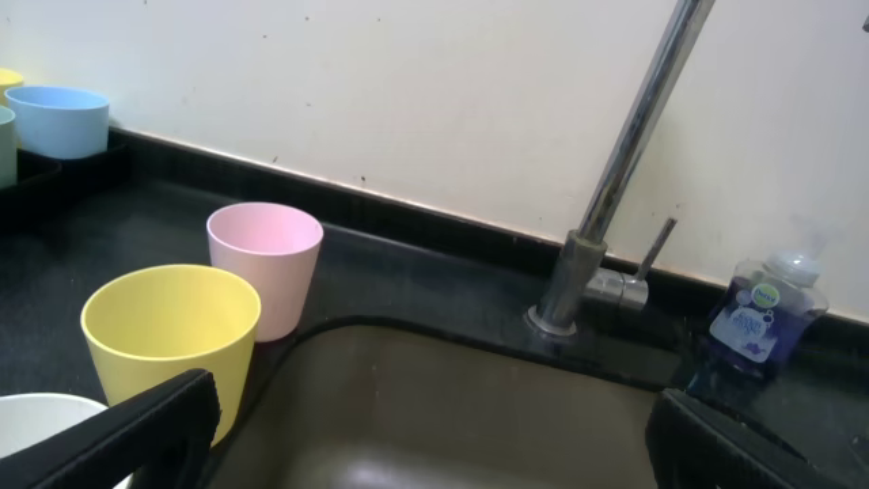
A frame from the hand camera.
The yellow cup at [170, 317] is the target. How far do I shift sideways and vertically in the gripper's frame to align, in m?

Left by 0.160 metres / down by 0.087 metres.

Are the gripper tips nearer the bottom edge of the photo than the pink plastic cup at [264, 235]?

Yes.

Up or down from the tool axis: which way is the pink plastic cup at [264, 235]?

Down.

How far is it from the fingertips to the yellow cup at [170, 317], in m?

0.228 metres.

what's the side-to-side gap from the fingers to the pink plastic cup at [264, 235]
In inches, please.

Left by 5.3 inches.

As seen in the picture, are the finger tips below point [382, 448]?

No.

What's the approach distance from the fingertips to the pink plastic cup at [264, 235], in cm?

23.3 centimetres.

